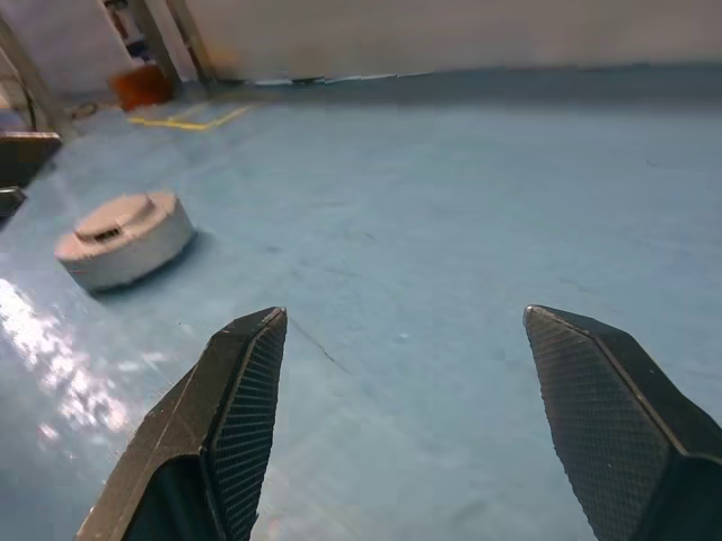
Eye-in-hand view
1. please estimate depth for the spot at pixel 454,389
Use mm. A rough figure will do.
~188 millimeters
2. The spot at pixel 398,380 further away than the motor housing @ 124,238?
No
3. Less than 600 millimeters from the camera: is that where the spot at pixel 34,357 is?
Yes
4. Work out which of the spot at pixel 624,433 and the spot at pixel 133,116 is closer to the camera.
The spot at pixel 624,433
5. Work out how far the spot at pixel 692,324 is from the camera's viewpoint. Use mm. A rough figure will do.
~185 millimeters
